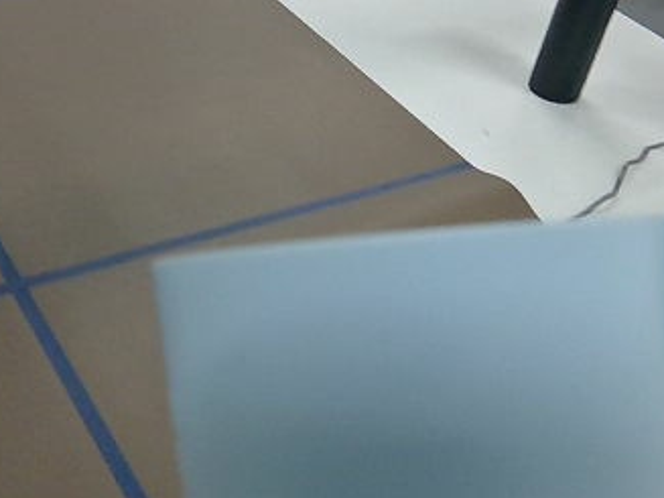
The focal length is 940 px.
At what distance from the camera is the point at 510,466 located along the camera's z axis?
0.10 m

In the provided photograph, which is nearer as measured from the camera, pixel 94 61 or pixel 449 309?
pixel 449 309

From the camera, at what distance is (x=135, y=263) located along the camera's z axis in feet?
2.11

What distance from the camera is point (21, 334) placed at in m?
0.58

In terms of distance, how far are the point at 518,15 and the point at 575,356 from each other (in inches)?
52.64

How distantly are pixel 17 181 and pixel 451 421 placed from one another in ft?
2.08

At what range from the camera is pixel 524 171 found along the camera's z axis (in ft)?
3.37

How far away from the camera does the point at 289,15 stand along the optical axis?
3.226 ft

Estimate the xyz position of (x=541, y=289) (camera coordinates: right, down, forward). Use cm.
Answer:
(2.2, 0.4, 10.1)

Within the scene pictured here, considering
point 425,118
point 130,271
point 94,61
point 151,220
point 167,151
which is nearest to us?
point 130,271

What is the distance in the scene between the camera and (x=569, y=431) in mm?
100

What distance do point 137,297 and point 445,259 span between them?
52.9 centimetres

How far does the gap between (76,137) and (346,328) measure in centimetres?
67.2

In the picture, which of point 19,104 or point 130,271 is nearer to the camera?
point 130,271

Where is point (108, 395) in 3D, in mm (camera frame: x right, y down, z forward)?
(-128, 83, 554)

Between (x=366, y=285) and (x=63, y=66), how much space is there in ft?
2.53

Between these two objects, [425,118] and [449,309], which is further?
[425,118]

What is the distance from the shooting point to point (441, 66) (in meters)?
1.19

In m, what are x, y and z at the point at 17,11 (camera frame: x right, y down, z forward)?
(-0.297, -0.224, 0.879)

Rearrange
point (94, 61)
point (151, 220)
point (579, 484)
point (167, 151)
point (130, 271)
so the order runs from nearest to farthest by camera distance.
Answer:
point (579, 484), point (130, 271), point (151, 220), point (167, 151), point (94, 61)

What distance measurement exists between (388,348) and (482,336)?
10 mm

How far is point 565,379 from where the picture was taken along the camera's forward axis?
10.0 cm

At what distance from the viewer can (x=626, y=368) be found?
97 millimetres
